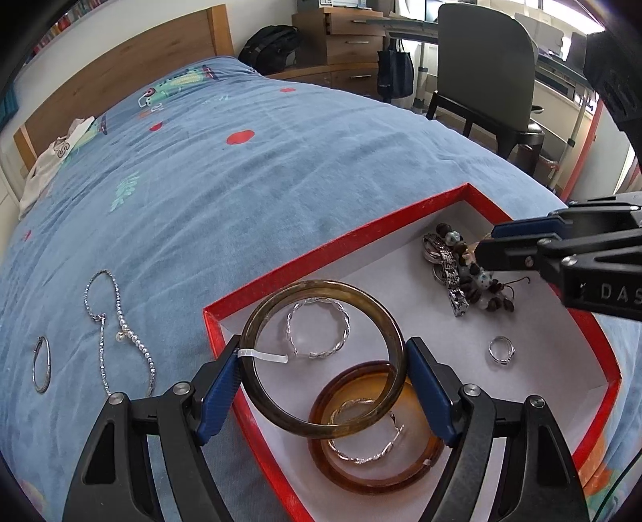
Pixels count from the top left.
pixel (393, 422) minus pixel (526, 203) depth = -84 mm
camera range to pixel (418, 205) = 150 mm
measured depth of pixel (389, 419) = 115 mm
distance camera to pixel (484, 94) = 559 mm
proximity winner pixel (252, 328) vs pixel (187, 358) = Pixel (252, 328)
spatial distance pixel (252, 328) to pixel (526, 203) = 289 mm
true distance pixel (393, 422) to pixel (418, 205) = 133 mm
